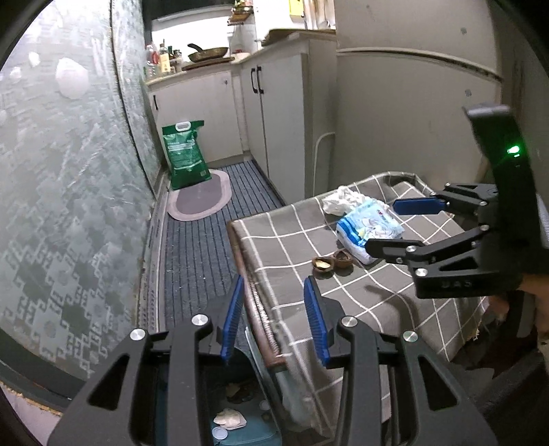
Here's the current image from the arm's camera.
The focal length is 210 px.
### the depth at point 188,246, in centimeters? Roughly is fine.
87

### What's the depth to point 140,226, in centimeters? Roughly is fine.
69

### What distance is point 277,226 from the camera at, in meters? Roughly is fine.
0.24

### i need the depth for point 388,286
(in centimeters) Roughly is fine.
17

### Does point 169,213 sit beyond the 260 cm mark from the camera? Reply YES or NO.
NO

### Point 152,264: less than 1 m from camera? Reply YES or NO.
YES

